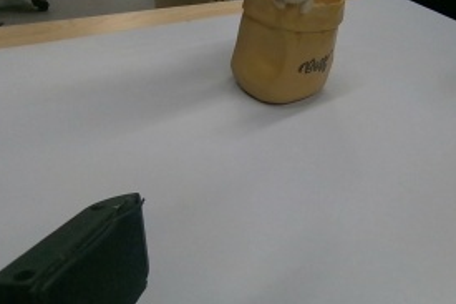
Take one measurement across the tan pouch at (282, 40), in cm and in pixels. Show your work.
Actual size ≈ 7.2 cm
Endpoints: (239, 31), (332, 51)
Apparent size = √((332 − 239)² + (51 − 31)²) = 95 px
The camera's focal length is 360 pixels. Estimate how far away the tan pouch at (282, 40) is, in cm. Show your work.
Depth = focal length × actual size ÷ apparent size = 360 × 7.2 ÷ 95 = 27.3 cm
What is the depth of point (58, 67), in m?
0.28
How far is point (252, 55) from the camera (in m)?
0.27
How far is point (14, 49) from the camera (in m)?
0.30
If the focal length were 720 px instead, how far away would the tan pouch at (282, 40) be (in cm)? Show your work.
Depth = focal length × actual size ÷ apparent size = 720 × 7.2 ÷ 95 = 54.6 cm
